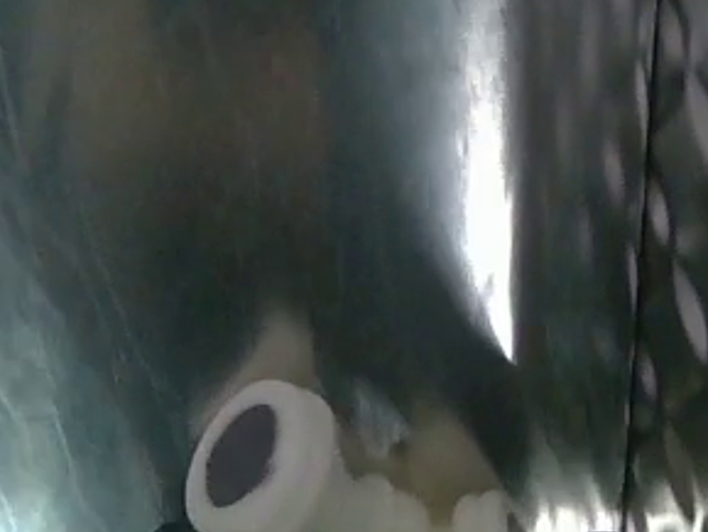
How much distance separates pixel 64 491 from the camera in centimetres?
9.7

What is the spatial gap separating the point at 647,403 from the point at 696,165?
2.8cm

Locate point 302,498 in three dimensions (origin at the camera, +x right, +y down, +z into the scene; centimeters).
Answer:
(-0.5, 2.2, 9.2)

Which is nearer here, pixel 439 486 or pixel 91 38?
pixel 91 38

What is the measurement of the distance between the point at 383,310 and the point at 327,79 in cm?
2.4

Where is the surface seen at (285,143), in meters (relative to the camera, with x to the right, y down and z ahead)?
(-0.006, -0.011, 0.089)

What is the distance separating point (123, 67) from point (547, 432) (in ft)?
0.19

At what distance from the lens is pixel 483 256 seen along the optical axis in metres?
0.10

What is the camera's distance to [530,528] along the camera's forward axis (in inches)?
4.27

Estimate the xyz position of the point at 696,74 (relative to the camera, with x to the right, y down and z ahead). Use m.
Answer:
(0.031, -0.017, 0.084)

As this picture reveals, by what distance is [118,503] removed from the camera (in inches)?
3.88

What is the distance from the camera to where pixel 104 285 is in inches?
3.57

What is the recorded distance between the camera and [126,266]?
0.297 feet

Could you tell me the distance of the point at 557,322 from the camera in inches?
3.94

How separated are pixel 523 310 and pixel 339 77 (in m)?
0.03

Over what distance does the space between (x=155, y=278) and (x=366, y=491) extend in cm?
3.1

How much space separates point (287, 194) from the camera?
0.09 meters

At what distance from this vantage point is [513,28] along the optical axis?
0.292 ft

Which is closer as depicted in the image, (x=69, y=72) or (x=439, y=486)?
(x=69, y=72)

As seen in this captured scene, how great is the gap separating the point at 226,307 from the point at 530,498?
0.04 metres
